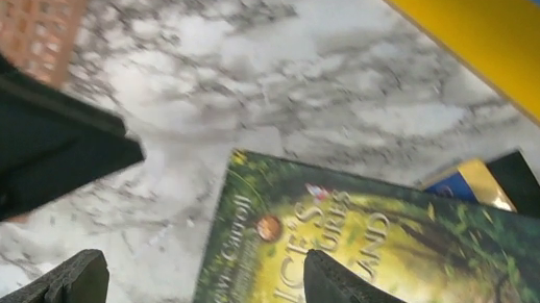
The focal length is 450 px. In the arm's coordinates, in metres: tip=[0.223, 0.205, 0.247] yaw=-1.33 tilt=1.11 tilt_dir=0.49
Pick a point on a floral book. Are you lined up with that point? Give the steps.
Floral book: at (524, 278)
Spot straight below the gripper: (349, 274)
Error right in the image ≈ 0.104 m
Error up in the image ≈ -0.006 m
Image right, in the arm's axes = (cos(yaw), sin(yaw)) = (cos(-1.33), sin(-1.33)) = (0.238, -0.971)
Image up, in the arm's axes = (-sin(yaw), cos(yaw)) = (0.971, 0.238)
Move = error right × image right + error up × image up = 0.104 × (0.238, -0.971) + (-0.006) × (0.971, 0.238) = (0.019, -0.102) m
Target = tip + move = (0.223, 0.205) + (0.019, -0.102) = (0.242, 0.103) m
Distance to move = √(0.019² + (-0.102)²) = 0.104 m
Lined up (within 0.02 m)? 0.104 ≥ 0.02, so no
